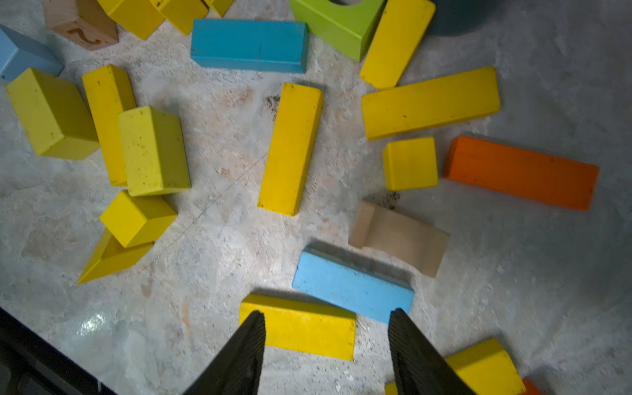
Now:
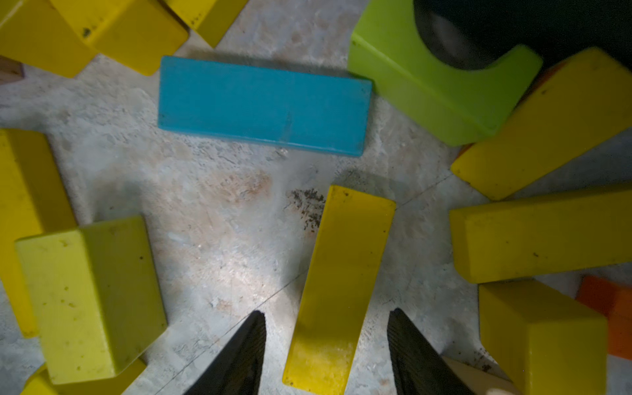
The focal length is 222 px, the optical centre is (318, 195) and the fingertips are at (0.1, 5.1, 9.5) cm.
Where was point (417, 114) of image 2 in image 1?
[334, 41]
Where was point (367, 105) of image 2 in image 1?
[303, 35]
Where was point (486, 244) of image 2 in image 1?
[374, 111]
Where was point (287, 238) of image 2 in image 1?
[263, 127]
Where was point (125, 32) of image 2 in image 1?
[176, 6]
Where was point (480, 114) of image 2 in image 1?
[356, 29]
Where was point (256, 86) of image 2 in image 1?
[243, 31]
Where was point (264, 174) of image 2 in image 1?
[249, 88]
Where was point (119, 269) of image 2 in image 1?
[166, 138]
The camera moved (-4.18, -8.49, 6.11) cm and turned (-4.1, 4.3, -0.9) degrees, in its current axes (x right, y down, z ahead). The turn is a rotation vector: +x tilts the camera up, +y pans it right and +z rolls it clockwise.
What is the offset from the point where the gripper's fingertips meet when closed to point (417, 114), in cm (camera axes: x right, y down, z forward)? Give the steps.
Match in image 1: (334, 41)
Lens distortion: small
With the camera's turn undone = (334, 41) rotated by (4.1, -4.3, 0.9) degrees = (320, 17)
Parallax in x = 320 - 417 = -97 px
Pixels from centre = 320 - 318 = 2 px
Depth = (focal length * move right - pixels from centre * move ahead) / parallax = (222 * (-4.18) - 2 * 6.11) / (-97) = (-927.96 - 12.22) / (-97) = -940.18 / (-97) = 9.7 cm
Right of the camera ≈ 4.3 cm
Down from the camera ≈ -3.3 cm
Offset = (right, down, depth) - fingertips = (4.3, -3.3, 9.7) - (0.1, 5.1, 9.5) = (4.2, -8.4, 0.2) cm
If I closed now, would that point be between the fingertips? no
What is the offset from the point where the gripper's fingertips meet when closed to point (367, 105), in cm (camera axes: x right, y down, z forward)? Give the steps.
Match in image 1: (303, 35)
Lens distortion: small, but non-square pixels can throw off triangulation
Depth ≈ 9.2 cm
Right of the camera ≈ 2.0 cm
Down from the camera ≈ -3.5 cm
Offset = (right, down, depth) - fingertips = (2.0, -3.5, 9.2) - (0.1, 5.1, 9.5) = (1.9, -8.6, -0.3) cm
If I closed now, would that point be between the fingertips? no
